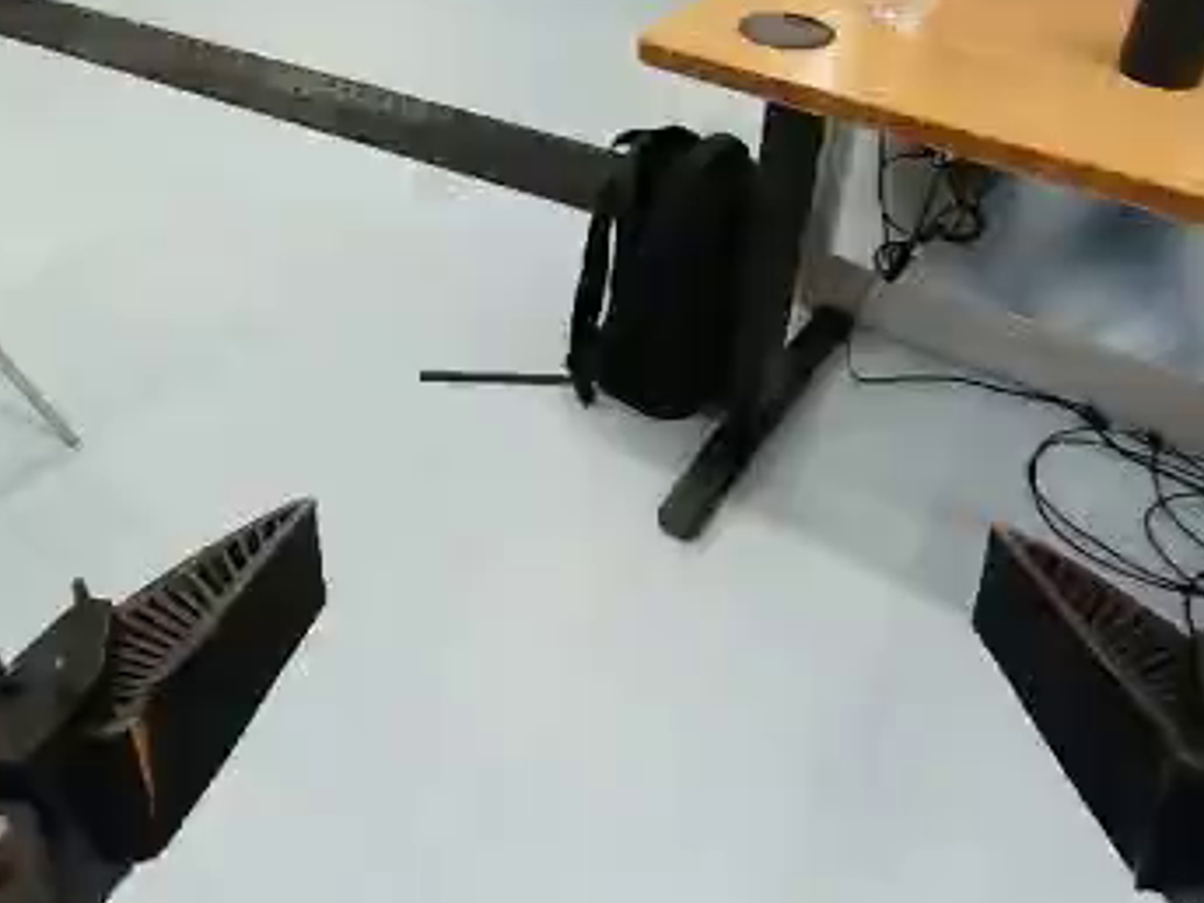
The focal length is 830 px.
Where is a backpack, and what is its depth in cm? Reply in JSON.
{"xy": [666, 243], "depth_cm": 119.3}
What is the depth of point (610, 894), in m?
0.84
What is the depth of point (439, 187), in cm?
186.2
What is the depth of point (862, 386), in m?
1.43
